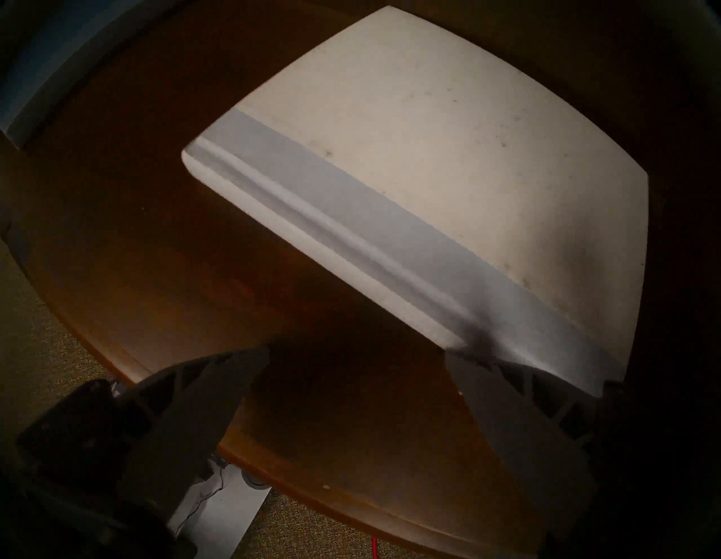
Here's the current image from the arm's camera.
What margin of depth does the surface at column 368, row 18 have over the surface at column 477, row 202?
The gap is 4.2 cm.

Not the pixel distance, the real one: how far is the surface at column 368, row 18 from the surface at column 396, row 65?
~6.0 cm

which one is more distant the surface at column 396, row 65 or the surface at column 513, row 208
I think the surface at column 396, row 65.

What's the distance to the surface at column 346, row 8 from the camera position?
Maybe 19.1 cm.

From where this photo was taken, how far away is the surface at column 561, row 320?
About 11.0 cm from the camera.

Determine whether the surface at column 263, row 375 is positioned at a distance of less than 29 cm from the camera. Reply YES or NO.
YES

